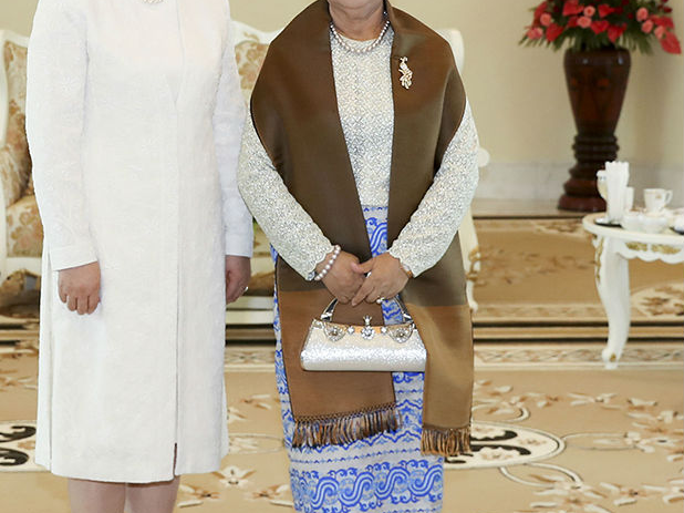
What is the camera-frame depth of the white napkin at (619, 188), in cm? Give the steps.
Opposite edges: (616, 160), (619, 223)
True size parallel to the image plane ≈ 23.7 cm
Apparent size = √((619 - 616)² + (223 - 160)²) = 63 px
Focal length ≈ 1480 px
Depth = focal length × true size / apparent size = 1480 × 23.7 / 63 = 556.8 cm
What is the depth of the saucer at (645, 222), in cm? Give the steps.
Opposite edges: (622, 220), (670, 227)
True size parallel to the image plane ≈ 18.0 cm
Apparent size = √((670 - 622)² + (227 - 220)²) = 49 px
Depth = focal length × true size / apparent size = 1480 × 18.0 / 49 = 543.7 cm
